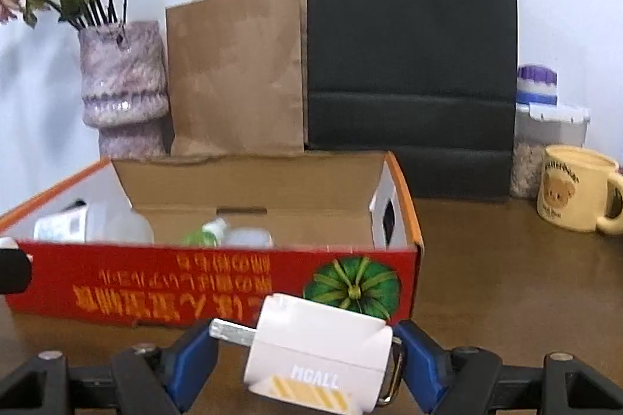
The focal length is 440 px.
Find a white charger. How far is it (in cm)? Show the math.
Location: (316, 356)
Endpoints: (292, 402), (317, 303)
Size in pixels = sqrt((317 - 292)**2 + (402 - 303)**2) = 102 px
True size ~ 3.0 cm
Distance = focal length * true size / size in pixels = 440 * 3.0 / 102 = 12.9 cm
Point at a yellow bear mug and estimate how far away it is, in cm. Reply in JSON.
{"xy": [580, 179], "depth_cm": 40.6}
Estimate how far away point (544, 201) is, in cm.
45.5
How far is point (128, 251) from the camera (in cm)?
26.2
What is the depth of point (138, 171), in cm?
48.6
